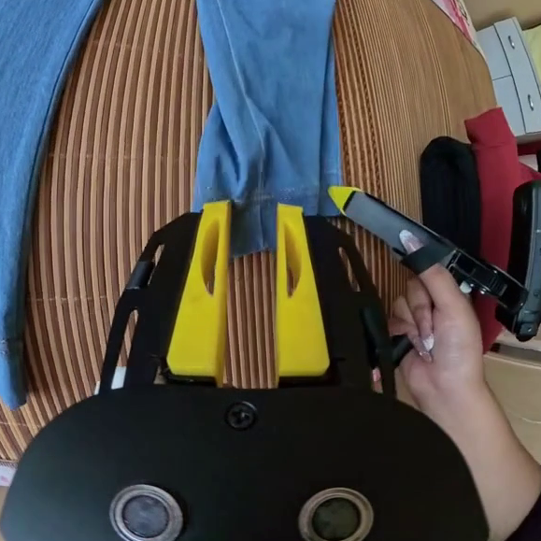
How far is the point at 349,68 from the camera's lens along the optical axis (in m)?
0.220

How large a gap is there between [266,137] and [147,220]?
98mm

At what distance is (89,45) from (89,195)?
99mm

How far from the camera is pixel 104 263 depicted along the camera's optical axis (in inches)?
5.34

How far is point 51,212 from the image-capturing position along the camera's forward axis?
112 millimetres

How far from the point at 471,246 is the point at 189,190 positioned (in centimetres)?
33.0

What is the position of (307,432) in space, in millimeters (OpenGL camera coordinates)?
(8, -35, -52)

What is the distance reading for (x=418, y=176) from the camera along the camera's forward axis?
11.99 inches

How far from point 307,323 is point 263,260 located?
0.117m

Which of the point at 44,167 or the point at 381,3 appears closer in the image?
the point at 44,167

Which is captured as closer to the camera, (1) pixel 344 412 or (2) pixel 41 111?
(1) pixel 344 412

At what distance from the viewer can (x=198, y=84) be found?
0.467ft

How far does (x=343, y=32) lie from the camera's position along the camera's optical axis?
209 millimetres

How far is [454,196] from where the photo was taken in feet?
0.918

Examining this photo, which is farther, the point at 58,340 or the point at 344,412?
the point at 58,340

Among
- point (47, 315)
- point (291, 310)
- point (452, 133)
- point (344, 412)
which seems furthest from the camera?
point (452, 133)

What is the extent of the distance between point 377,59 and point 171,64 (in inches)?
10.49

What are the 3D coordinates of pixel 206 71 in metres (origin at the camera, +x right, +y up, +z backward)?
(-0.044, 0.136, -0.143)

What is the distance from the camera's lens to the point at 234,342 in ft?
0.622

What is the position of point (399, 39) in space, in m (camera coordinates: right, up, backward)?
(0.205, 0.327, -0.264)

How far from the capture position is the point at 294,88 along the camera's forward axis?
17.9 centimetres

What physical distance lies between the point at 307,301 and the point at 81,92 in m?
0.166

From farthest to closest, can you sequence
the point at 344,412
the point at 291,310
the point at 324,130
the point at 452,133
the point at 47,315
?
the point at 452,133
the point at 324,130
the point at 47,315
the point at 291,310
the point at 344,412
